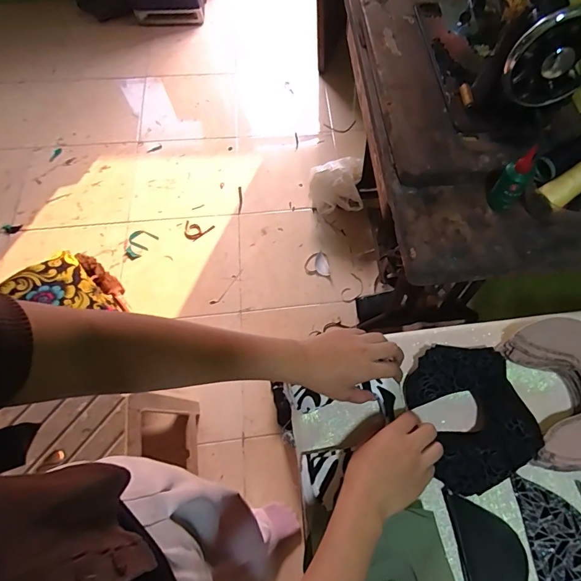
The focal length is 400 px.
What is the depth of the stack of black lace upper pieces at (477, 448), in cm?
47.9
